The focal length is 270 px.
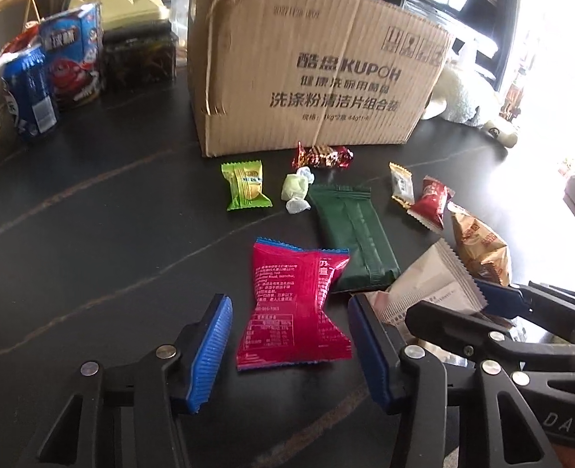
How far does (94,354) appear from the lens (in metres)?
0.112

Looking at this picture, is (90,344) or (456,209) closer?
(90,344)

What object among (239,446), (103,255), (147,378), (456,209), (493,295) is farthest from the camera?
(456,209)

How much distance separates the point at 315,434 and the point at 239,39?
23.2 centimetres

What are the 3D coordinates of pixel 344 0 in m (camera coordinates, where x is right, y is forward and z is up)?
(0.039, 0.134, 0.160)

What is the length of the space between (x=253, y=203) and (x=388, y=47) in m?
0.170

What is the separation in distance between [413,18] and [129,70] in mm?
346

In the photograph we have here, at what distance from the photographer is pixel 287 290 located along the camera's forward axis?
131mm

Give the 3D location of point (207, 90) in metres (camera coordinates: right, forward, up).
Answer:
(-0.056, 0.166, 0.100)

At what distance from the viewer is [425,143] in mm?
315

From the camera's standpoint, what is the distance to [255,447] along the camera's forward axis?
0.102 meters

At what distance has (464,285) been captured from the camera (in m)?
0.132

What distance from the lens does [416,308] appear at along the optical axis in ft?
0.382

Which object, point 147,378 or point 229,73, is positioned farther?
point 229,73

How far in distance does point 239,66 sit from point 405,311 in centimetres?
18.4

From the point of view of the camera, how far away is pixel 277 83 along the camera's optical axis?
0.592ft

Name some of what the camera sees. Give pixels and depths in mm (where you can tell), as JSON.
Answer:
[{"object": "black marbled table", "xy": [71, 248], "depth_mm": 146}, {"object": "small lime-green candy packet", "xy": [246, 186], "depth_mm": 189}, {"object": "blue drink can", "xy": [31, 95]}, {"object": "red-gold twisted candy", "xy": [322, 156], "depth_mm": 223}, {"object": "flat dark green packet", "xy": [353, 235], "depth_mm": 180}, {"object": "glossy pink-red crimped packet", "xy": [295, 306], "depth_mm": 125}]

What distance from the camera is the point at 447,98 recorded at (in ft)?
1.192
